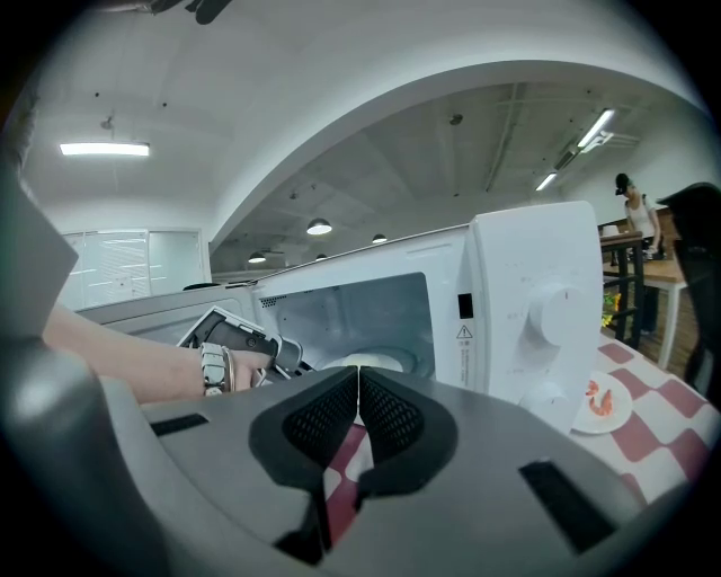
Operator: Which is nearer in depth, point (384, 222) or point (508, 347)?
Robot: Looks like point (508, 347).
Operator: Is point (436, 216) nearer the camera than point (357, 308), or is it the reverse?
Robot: Point (357, 308), it seems.
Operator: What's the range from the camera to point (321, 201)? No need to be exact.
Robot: Close to 171 in.
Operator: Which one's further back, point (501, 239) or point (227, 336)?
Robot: Point (227, 336) lies farther out.
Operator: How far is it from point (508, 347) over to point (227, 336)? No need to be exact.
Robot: The distance is about 10 in.
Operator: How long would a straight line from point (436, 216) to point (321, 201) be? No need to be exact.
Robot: Looks like 156 in.
